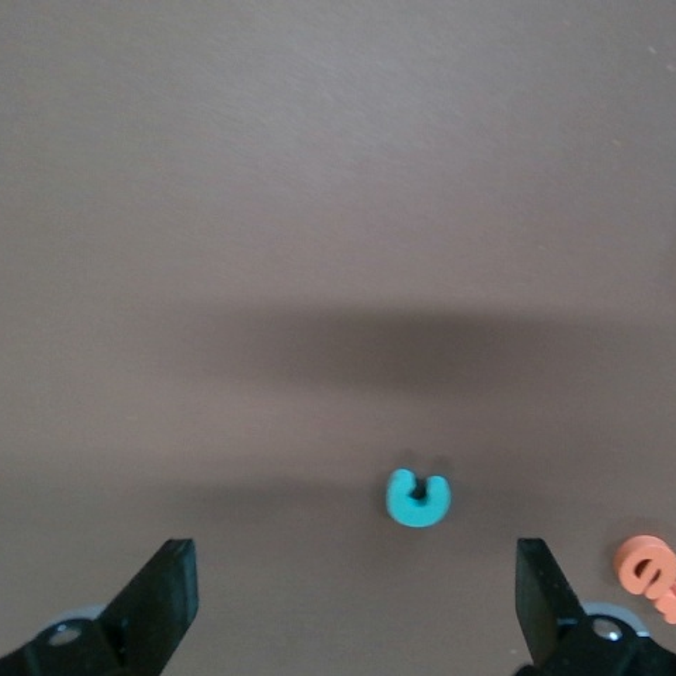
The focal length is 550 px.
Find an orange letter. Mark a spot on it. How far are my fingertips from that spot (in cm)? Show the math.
Where the fingertips would meet: at (357, 550), depth: about 16.4 cm
Orange letter: at (648, 566), depth: about 23.3 cm
Ahead = object depth - fingertip depth = 23.3 - 16.4 = 6.9 cm
Right of the fingertips: about 12.1 cm
Down from the fingertips: about 3.4 cm
Total distance = sqrt(ahead^2 + right^2 + down^2) = sqrt(6.9^2 + 12.1^2 + 3.4^2) = 14.3 cm
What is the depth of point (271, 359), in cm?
21.2
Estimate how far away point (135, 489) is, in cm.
22.4
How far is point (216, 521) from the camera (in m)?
0.228
